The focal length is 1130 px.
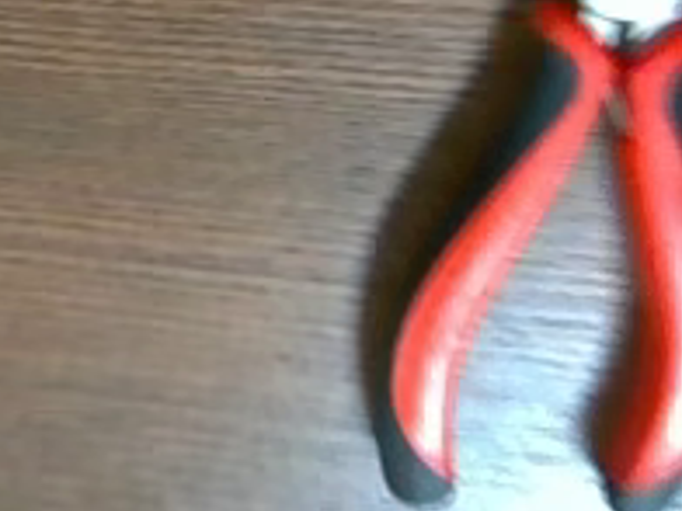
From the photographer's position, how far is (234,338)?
194 millimetres

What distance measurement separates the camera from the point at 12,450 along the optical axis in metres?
0.20

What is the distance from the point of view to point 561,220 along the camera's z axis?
19.0 cm

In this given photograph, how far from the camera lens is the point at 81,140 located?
0.582 feet

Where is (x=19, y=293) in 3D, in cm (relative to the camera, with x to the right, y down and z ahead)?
(-5.5, 0.7, 18.7)

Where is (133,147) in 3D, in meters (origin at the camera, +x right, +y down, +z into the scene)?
(-0.033, -0.017, 0.179)

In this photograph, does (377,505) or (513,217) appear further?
(377,505)

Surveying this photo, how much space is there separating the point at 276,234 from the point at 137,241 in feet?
0.07

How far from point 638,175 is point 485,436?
53 millimetres

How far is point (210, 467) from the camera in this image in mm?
204

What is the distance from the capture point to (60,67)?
0.17m

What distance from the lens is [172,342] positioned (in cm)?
19.3

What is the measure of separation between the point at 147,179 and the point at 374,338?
47mm

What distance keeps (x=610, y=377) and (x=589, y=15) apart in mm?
63

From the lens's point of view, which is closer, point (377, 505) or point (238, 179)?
point (238, 179)

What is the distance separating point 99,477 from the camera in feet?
0.67

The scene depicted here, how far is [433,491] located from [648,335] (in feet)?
0.14

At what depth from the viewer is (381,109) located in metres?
0.18

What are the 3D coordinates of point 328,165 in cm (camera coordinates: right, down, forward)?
(-0.3, -1.4, 18.3)

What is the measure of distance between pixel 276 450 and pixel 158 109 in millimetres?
66
